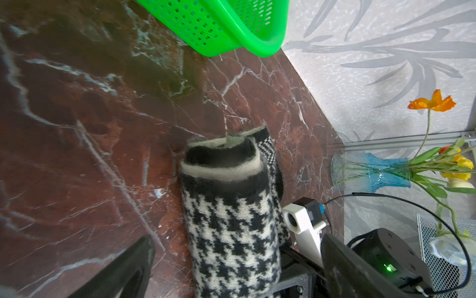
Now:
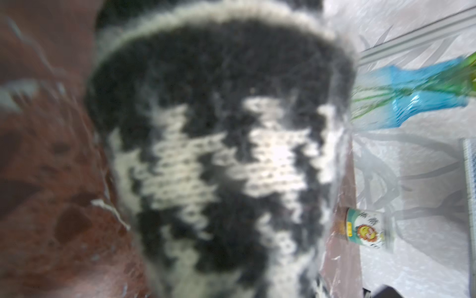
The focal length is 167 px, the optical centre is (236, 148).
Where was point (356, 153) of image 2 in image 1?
[347, 214]
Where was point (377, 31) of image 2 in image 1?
[365, 132]
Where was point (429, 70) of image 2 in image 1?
[390, 161]
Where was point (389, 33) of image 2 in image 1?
[372, 135]
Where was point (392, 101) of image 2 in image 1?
[368, 174]
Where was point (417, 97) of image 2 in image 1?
[383, 175]
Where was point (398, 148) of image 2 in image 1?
[378, 216]
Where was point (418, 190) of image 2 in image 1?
hidden
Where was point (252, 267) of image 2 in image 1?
moved
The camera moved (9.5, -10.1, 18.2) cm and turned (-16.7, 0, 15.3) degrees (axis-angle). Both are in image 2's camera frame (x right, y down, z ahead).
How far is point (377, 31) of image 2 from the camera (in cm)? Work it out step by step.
Match in image 1: (365, 132)
Lens distortion: small, but non-square pixels can throw off triangulation
Estimated depth ≈ 46.1 cm
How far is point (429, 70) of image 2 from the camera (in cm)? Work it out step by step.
Match in image 1: (390, 161)
Lens distortion: small, but non-square pixels can throw off triangulation
Estimated depth ≈ 30.4 cm
